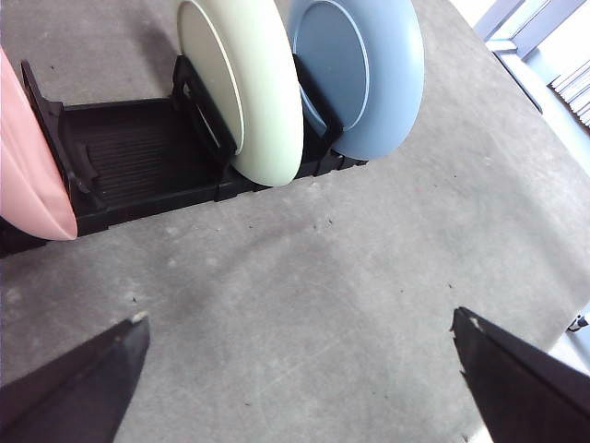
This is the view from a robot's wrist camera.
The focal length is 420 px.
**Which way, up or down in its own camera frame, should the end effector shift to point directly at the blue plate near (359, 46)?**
up

